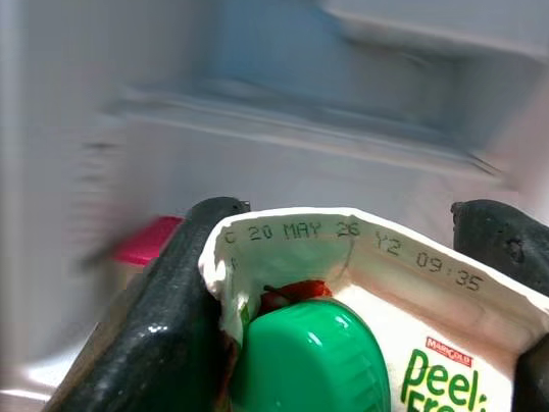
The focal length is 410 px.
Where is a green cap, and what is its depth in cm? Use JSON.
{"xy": [312, 364], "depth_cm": 5.9}
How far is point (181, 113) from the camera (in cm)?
38.8
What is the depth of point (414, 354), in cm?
6.6
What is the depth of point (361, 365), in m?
0.06
